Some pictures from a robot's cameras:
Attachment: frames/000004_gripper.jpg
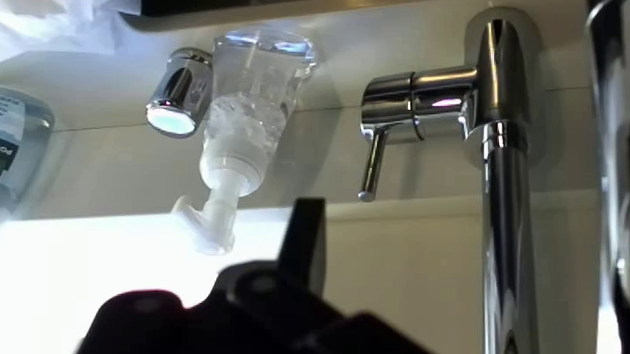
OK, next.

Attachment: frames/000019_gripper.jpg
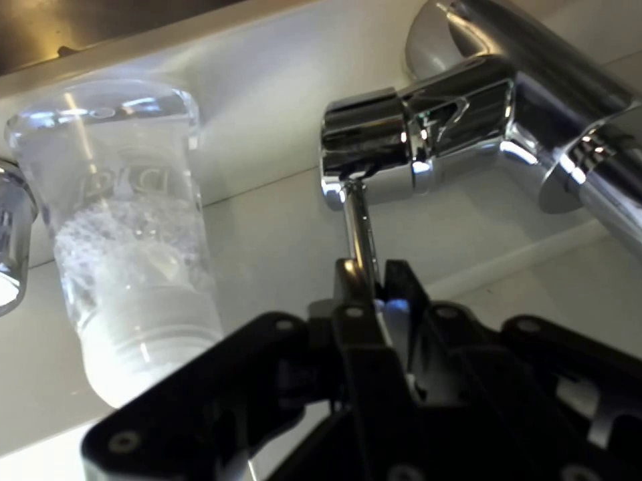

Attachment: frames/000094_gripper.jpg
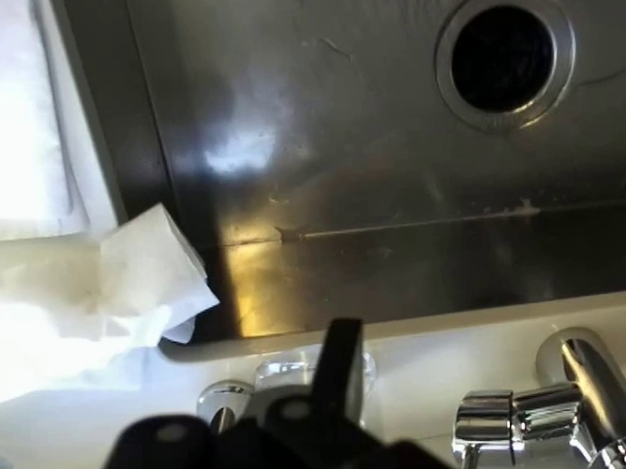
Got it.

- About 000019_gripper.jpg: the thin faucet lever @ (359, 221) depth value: 19.4 centimeters.
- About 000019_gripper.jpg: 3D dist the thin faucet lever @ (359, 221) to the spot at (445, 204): 9.3 centimeters.
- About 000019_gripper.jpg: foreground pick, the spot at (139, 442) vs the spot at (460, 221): The spot at (139, 442).
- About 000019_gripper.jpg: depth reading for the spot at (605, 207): 18.8 centimeters.
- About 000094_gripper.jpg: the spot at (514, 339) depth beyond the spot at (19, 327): 7.5 centimeters.
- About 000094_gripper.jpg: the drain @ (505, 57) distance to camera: 55.8 centimeters.
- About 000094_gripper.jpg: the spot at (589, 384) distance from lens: 42.5 centimeters.
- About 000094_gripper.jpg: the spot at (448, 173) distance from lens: 59.8 centimeters.
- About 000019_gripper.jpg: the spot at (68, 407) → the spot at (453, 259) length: 19.6 centimeters.
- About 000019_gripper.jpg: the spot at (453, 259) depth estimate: 25.2 centimeters.
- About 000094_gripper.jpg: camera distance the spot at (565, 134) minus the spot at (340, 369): 45.5 centimeters.
